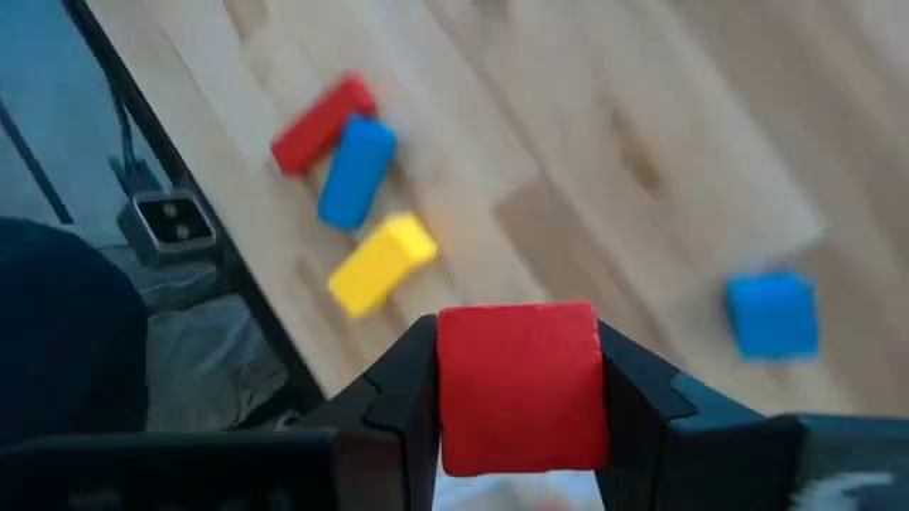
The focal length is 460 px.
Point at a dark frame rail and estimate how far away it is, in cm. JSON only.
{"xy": [152, 125], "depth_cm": 34.8}
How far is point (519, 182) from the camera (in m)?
0.260
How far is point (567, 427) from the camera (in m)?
0.081
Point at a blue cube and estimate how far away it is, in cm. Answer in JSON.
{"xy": [773, 315], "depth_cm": 19.8}
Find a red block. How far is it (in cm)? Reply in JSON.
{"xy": [519, 383], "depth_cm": 8.3}
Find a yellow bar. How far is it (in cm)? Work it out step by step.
Location: (379, 266)
Endpoints: (337, 302), (423, 226)
Apparent size = √((423 − 337)² + (302 − 226)²) = 115 px
True size ≈ 7.0 cm
Depth = focal length × true size ÷ apparent size = 460 × 7.0 ÷ 115 = 28.0 cm
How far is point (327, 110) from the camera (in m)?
0.278
